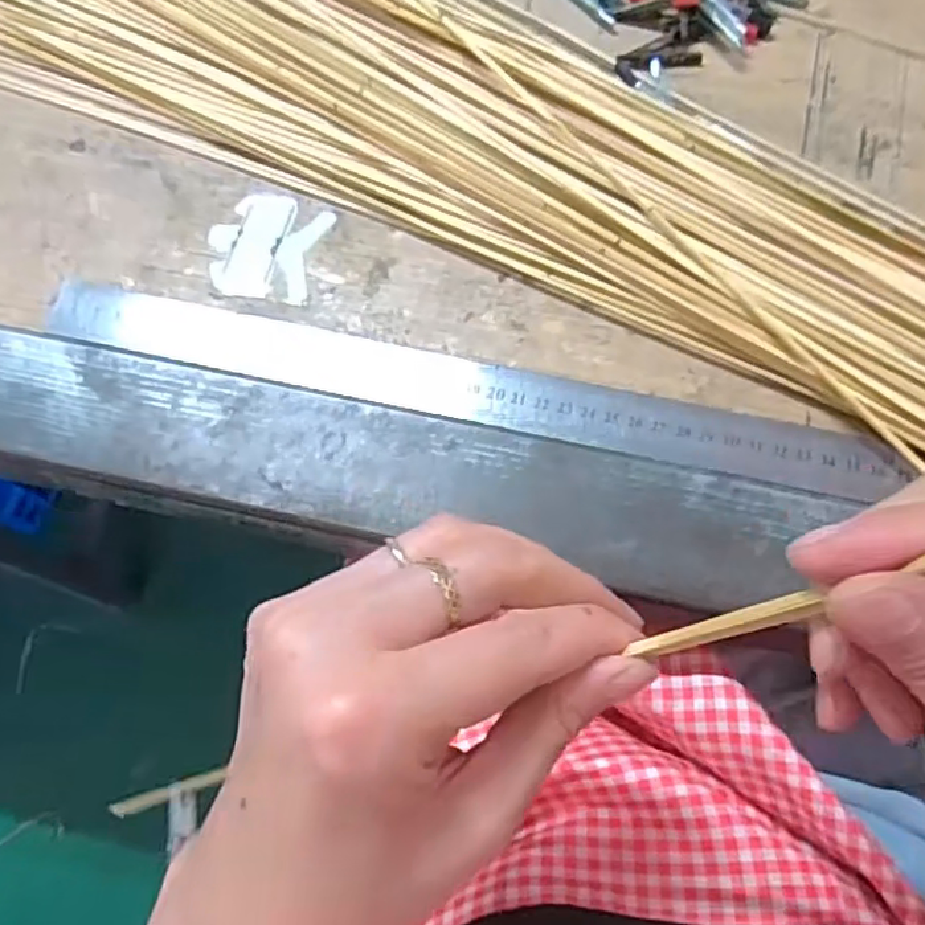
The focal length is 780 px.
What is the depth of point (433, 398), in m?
0.331
